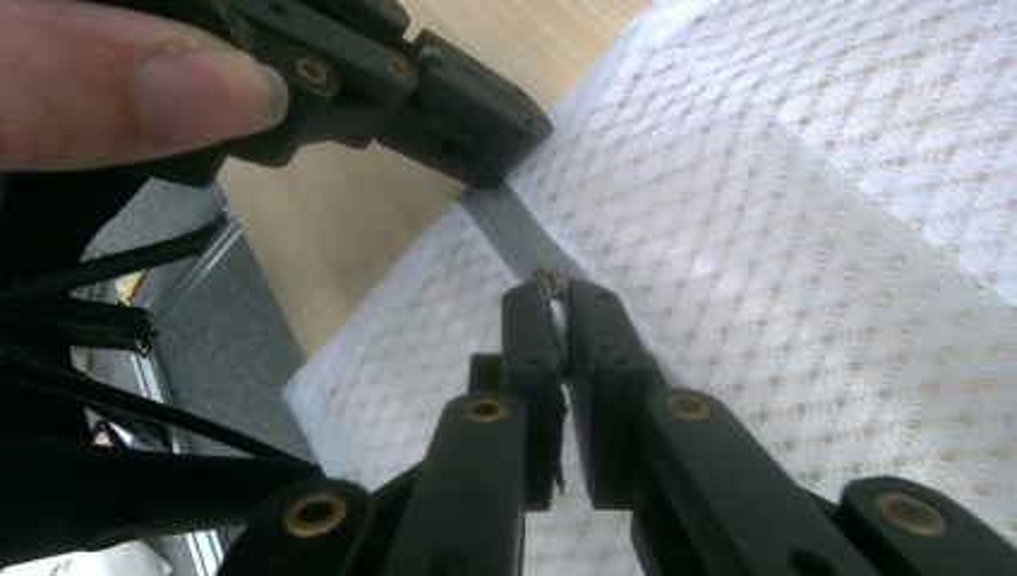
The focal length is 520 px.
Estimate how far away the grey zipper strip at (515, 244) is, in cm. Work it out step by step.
True span ≈ 1.3 cm
Edges: (502, 256), (538, 224)
Span in pixels = √((538 − 502)² + (256 − 224)²) = 48 px
Distance = focal length × true span / span in pixels = 520 × 1.3 / 48 = 14.1 cm
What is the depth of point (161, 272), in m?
1.135
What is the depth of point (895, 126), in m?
0.111
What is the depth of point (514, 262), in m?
0.142
